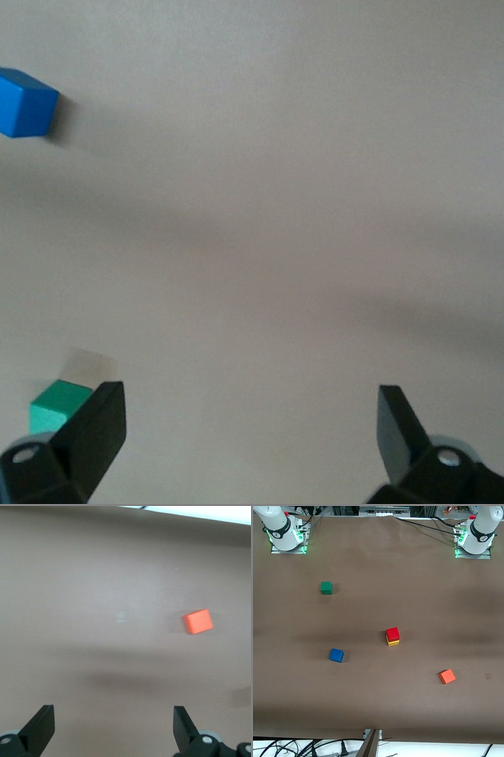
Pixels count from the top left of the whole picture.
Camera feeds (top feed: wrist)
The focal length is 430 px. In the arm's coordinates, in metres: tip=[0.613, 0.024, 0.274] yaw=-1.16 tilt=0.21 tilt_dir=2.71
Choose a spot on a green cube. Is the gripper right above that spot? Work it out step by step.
Green cube: pixel (59, 406)
Going straight down, the gripper lands at: (314, 229)
Error right in the image ≈ -0.289 m
Error up in the image ≈ -0.211 m
Image right, in the arm's axes = (cos(yaw), sin(yaw)) = (cos(-1.16), sin(-1.16)) = (0.399, -0.917)
Image up, in the arm's axes = (-sin(yaw), cos(yaw)) = (0.917, 0.399)
Move = error right × image right + error up × image up = -0.289 × (0.399, -0.917) + (-0.211) × (0.917, 0.399) = (-0.309, 0.181) m
Goal = tip + move = (0.613, 0.024) + (-0.309, 0.181) = (0.304, 0.205) m
Distance to move = √((-0.309)² + 0.181²) = 0.358 m
Lined up (within 0.02 m)? 0.358 ≥ 0.02, so no
